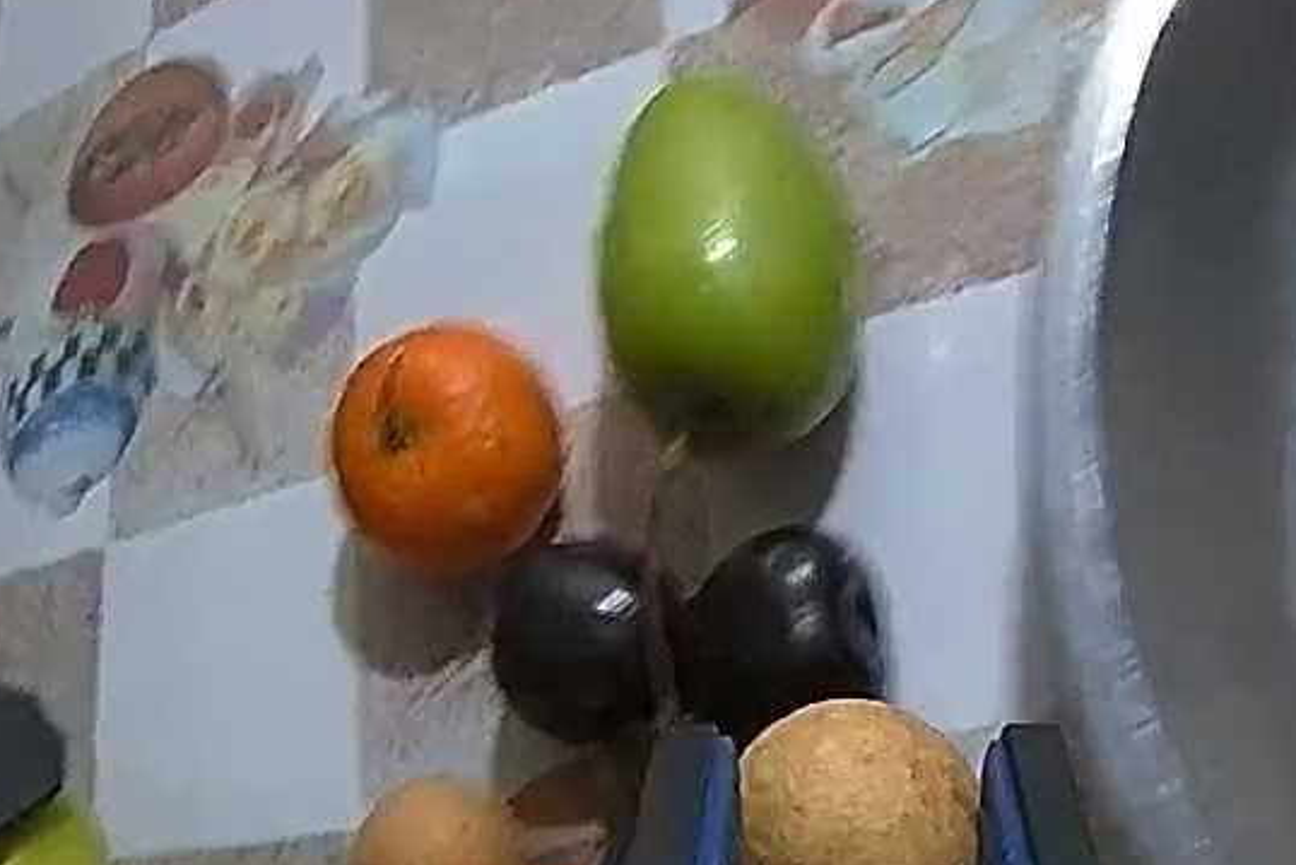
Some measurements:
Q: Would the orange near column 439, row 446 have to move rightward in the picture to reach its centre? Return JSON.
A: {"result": "yes"}
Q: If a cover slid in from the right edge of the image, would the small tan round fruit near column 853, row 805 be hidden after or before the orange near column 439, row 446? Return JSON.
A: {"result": "before"}
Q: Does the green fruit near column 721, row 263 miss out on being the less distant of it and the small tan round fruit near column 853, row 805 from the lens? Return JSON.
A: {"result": "yes"}
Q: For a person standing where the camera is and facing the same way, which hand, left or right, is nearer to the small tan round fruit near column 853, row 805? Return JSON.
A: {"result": "right"}
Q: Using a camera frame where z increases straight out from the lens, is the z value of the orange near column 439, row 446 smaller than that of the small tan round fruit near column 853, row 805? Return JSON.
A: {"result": "no"}
